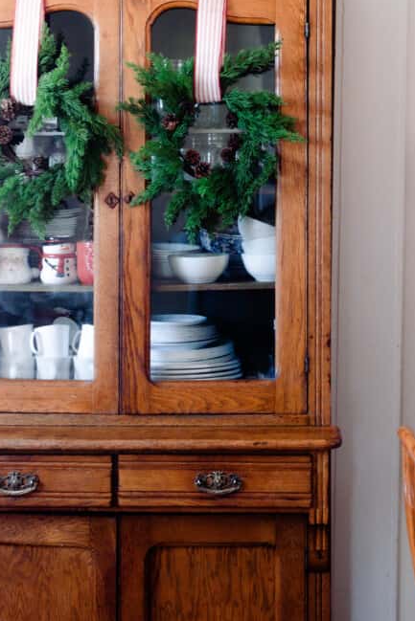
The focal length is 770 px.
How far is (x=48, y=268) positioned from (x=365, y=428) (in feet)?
3.04

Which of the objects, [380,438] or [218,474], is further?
[380,438]

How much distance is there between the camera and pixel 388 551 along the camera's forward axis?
6.84 ft

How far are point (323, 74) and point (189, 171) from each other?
358 mm

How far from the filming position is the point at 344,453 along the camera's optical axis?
207 cm

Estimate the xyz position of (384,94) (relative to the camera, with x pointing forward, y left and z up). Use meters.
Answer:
(1.95, -0.46, 0.56)

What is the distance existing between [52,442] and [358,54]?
1221mm

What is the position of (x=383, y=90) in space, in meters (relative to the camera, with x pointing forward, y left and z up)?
(1.95, -0.46, 0.57)

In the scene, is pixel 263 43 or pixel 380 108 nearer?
pixel 263 43

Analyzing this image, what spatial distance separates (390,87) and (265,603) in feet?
4.21

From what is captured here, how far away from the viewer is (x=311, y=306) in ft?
5.46

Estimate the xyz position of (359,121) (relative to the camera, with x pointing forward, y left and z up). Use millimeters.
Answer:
(1968, -399, 496)

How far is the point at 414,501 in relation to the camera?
129cm

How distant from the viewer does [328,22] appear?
1.59 metres

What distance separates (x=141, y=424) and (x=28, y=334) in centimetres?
33

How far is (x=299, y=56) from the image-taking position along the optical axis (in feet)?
5.26

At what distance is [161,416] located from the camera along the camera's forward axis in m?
1.72

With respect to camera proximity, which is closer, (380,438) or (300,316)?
(300,316)

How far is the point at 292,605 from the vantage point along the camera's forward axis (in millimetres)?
1715

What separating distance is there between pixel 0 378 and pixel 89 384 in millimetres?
204

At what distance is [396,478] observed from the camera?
6.79 ft
